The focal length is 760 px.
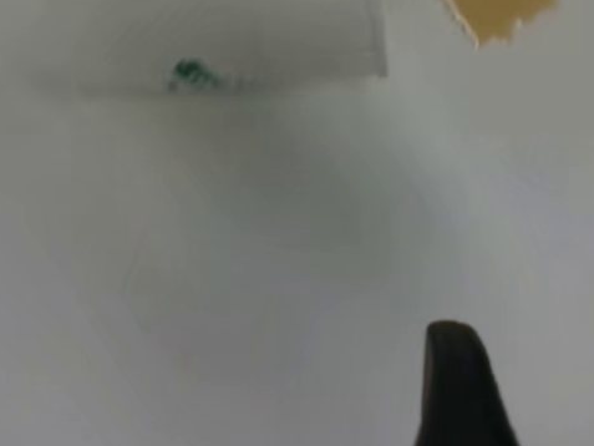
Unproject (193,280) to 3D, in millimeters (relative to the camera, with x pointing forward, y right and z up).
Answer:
(317, -43, -24)

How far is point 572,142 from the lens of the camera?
1.031 ft

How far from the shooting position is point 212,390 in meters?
0.320

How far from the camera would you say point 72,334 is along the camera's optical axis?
317 millimetres

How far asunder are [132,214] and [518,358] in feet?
0.562

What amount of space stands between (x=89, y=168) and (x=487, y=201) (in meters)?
0.164

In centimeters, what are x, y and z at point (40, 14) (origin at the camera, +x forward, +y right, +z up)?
(30.1, -10.0, 8.2)

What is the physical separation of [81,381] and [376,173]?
14.8cm

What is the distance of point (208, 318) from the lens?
318 mm

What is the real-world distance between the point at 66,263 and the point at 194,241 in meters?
0.052

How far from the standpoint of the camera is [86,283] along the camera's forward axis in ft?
1.038

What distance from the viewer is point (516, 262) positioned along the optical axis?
12.51 inches

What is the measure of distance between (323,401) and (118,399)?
0.276 ft

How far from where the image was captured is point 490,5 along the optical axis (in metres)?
0.308

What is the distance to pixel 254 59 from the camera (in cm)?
30.4

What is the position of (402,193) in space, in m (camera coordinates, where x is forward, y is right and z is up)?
(0.314, 0.044, 0.012)

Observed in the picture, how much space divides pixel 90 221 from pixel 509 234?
17.3 cm

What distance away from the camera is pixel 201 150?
1.026ft
